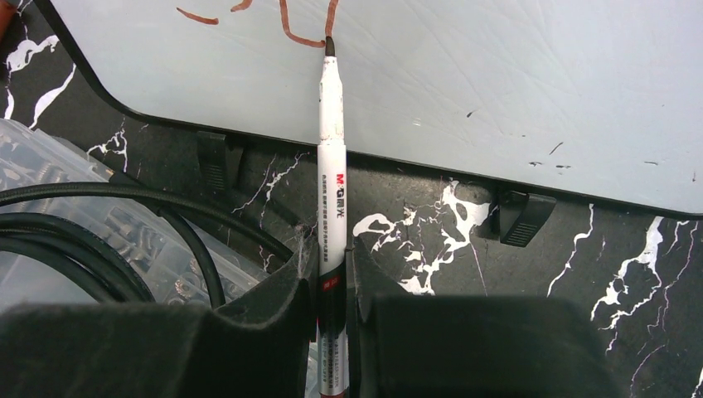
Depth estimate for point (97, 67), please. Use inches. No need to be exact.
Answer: 6 inches
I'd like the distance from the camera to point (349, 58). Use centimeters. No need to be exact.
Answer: 13 centimeters
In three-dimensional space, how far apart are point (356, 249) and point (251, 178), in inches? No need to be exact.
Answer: 4 inches
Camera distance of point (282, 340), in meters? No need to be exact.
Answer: 0.06 meters
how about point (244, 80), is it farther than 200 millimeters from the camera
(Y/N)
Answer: N
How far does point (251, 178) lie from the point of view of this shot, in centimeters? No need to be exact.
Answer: 20 centimeters
